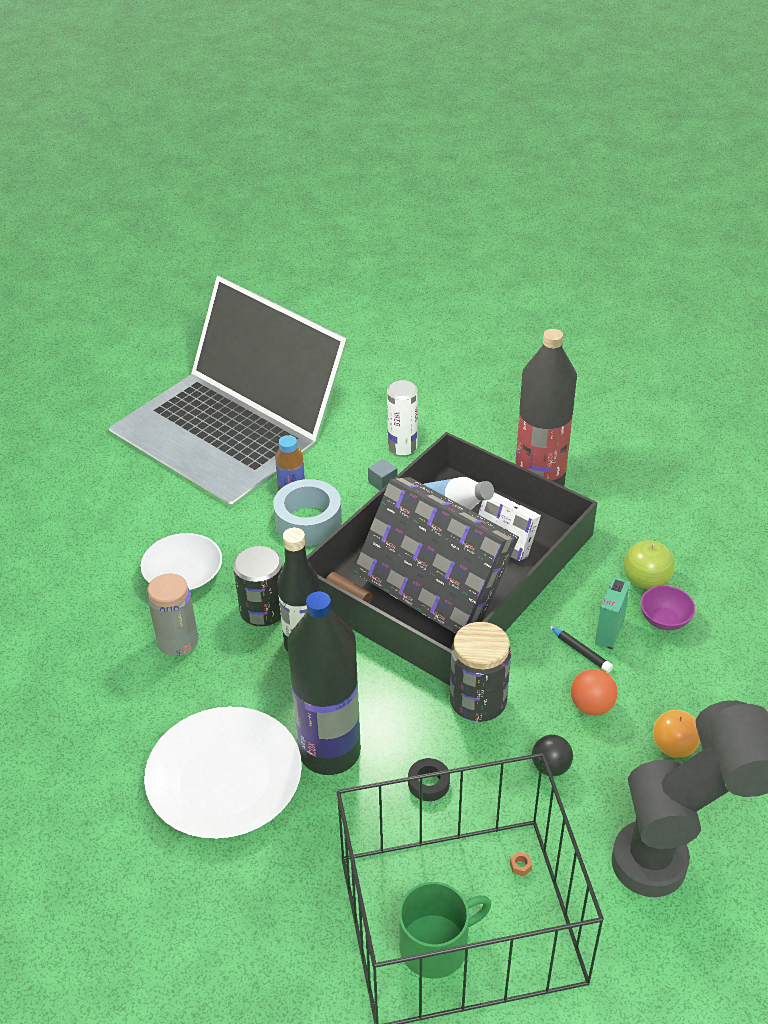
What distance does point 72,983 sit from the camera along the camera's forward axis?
150.9 cm

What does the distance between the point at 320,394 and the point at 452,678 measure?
66.5cm

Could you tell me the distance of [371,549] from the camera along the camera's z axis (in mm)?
1915

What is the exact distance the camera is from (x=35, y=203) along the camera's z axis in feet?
9.44

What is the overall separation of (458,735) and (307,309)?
1103 mm

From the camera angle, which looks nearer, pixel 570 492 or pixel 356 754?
pixel 356 754

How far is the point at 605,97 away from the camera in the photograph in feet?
10.59

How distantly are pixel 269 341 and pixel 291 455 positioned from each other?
0.28m

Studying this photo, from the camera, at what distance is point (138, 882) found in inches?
63.26

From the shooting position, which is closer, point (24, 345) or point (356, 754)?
point (356, 754)

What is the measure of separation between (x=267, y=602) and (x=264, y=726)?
0.676 ft

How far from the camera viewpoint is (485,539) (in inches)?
71.60

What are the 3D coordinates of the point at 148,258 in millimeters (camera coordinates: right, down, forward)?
(-512, -552, 2698)

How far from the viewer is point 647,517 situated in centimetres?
208.5

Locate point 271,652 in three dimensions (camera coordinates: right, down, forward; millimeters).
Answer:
(-171, 214, 1884)

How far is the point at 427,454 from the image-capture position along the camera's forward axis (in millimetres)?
2106

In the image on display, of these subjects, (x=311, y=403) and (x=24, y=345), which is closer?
(x=311, y=403)
